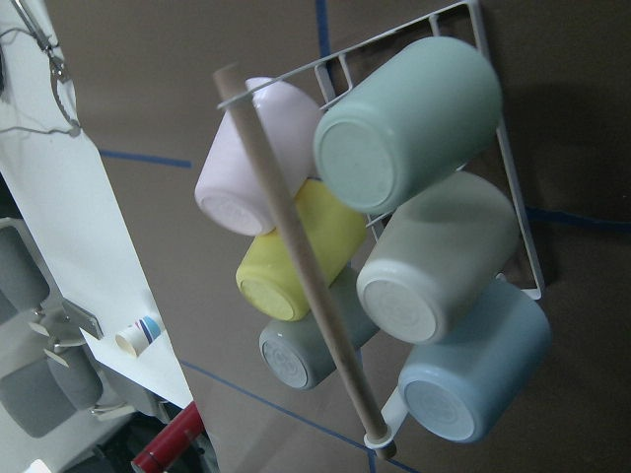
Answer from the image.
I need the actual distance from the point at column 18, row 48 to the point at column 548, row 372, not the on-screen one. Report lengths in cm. 99.0
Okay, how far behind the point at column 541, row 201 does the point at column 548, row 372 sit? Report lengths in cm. 7.0
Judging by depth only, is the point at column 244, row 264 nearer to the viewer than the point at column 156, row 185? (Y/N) Y
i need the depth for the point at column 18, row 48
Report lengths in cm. 84.0
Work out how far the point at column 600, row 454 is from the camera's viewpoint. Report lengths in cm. 42.0
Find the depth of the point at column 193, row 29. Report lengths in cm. 44.4
